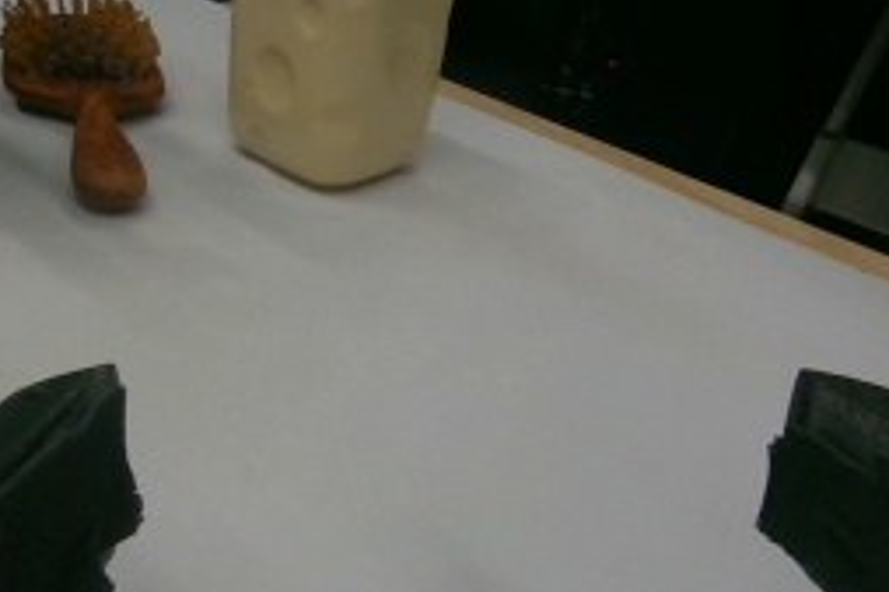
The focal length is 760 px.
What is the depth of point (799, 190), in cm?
157.4
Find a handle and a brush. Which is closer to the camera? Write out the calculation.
Handle: at (110, 180), depth: about 31.0 cm
Brush: at (78, 43), depth: about 40.5 cm
Comparison: 31.0 < 40.5
Closer to the camera: handle
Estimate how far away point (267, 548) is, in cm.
19.3
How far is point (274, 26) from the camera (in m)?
0.34
